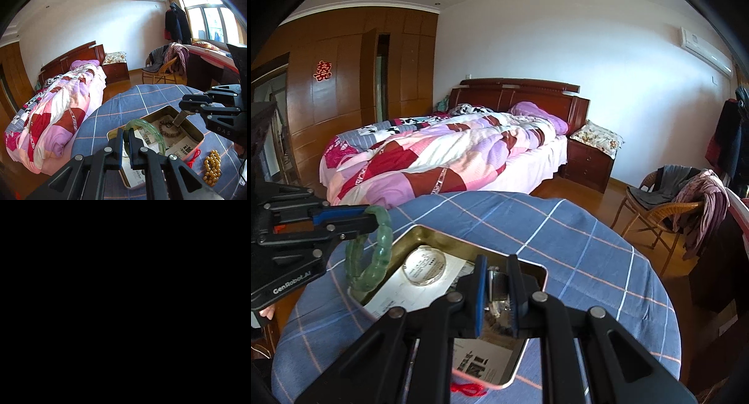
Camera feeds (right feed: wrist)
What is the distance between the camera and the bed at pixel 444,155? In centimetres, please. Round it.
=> 78 cm.
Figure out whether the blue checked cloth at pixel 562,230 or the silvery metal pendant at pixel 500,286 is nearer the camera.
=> The silvery metal pendant.
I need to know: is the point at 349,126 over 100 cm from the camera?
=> Yes.
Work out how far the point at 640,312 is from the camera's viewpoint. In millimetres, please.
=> 182 mm.
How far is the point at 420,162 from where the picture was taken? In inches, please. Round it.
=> 30 in.
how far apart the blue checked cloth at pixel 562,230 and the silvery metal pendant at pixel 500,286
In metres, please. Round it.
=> 0.26 m.
